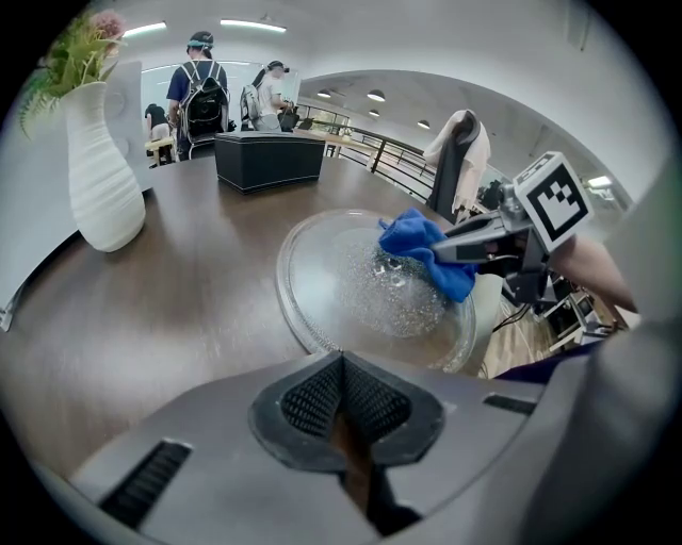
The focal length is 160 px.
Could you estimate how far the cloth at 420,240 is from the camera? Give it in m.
0.19

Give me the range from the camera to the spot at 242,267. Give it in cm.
15

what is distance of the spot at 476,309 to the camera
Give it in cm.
20

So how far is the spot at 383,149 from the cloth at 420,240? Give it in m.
2.95

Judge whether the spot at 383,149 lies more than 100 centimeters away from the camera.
yes

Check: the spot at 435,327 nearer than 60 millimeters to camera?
no

